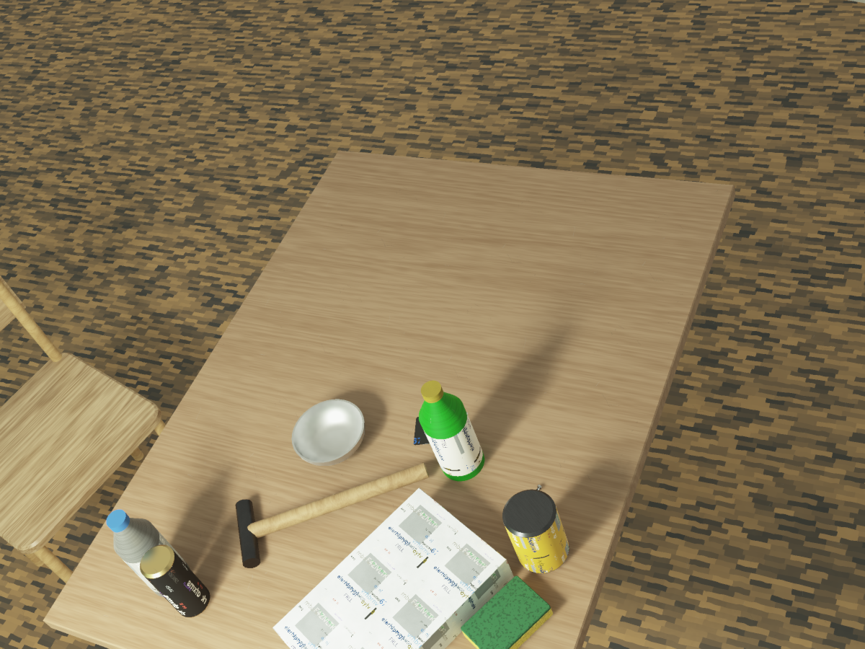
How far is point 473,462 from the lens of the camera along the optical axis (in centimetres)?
165.1

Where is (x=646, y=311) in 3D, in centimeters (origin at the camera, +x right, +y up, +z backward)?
(34.9, 2.1, -179.1)

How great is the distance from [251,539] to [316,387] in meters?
0.304

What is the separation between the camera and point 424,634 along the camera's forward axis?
57.77 inches

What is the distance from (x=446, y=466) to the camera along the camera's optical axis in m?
1.652

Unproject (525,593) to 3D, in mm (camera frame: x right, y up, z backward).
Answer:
(126, -366, -1501)

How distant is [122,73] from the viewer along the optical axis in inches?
176.67

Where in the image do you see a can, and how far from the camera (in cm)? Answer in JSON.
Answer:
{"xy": [535, 531], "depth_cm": 146.0}

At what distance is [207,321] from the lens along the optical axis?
11.180ft

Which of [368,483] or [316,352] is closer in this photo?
[368,483]

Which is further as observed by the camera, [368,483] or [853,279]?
[853,279]

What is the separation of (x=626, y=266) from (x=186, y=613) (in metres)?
0.902

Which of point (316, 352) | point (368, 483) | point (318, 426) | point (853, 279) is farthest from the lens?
point (853, 279)

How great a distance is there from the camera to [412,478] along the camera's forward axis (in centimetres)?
167.7

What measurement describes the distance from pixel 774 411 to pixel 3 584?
2.060 m

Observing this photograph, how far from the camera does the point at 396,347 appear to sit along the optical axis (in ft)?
6.179

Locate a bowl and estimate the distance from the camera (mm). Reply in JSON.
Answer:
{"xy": [329, 433], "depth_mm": 1797}

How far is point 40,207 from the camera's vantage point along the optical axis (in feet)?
13.234

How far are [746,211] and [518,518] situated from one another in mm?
1902
